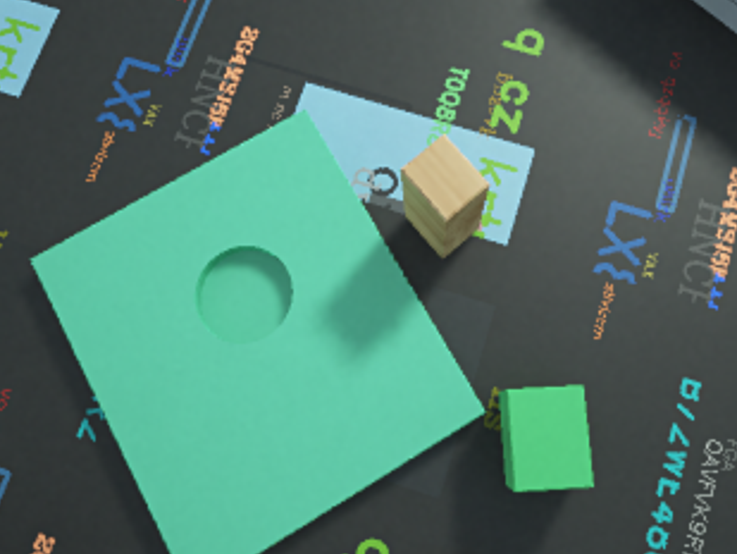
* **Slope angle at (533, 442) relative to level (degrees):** 0°
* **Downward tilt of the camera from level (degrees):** 80°
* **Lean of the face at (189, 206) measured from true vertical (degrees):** 90°
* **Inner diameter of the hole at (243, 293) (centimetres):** 3.9 centimetres
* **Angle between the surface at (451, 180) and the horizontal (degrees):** 0°
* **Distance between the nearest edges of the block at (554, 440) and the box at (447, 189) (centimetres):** 5.8 centimetres
